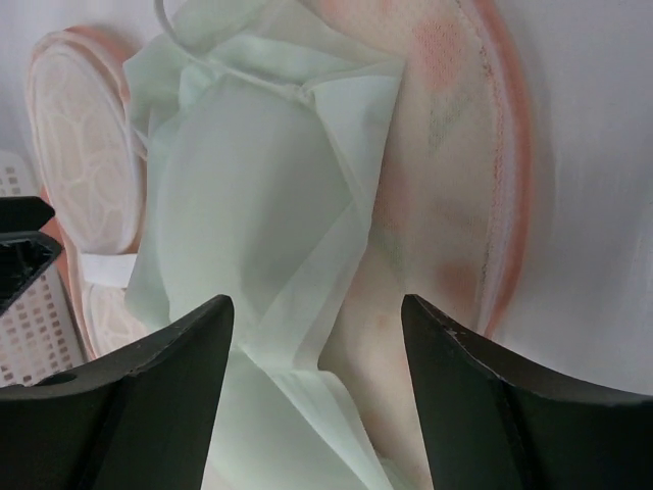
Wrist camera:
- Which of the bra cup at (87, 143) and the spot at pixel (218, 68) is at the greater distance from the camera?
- The bra cup at (87, 143)
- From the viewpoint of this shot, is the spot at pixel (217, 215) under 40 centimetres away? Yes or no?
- Yes
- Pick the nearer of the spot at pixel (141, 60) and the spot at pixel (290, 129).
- The spot at pixel (290, 129)
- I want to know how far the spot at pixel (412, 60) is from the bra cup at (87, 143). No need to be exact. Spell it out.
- Twenty-eight centimetres
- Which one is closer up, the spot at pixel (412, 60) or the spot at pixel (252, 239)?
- The spot at pixel (412, 60)
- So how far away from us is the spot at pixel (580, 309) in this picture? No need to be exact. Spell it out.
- Twelve centimetres
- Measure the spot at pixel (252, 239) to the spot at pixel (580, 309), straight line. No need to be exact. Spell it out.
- Twelve centimetres
